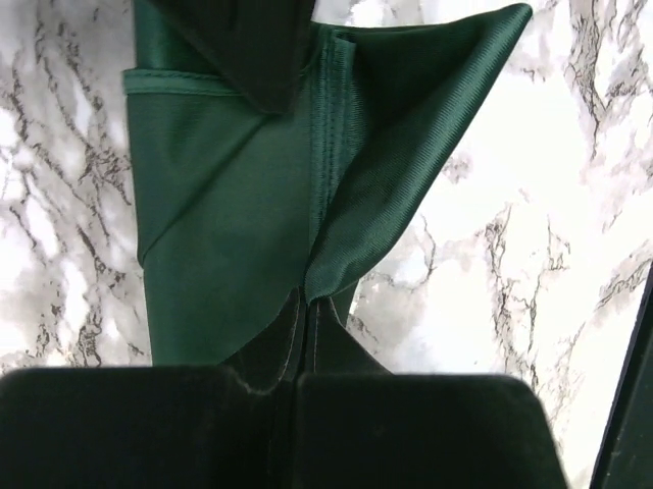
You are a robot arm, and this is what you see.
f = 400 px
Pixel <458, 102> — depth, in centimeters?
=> 13.5 centimeters
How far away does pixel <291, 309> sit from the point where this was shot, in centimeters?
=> 12.0 centimeters
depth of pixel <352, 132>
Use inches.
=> 6.5 inches
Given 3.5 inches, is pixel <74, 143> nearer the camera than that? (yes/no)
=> No
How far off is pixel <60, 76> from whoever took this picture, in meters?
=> 0.143 meters
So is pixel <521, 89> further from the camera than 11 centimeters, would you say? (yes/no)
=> Yes
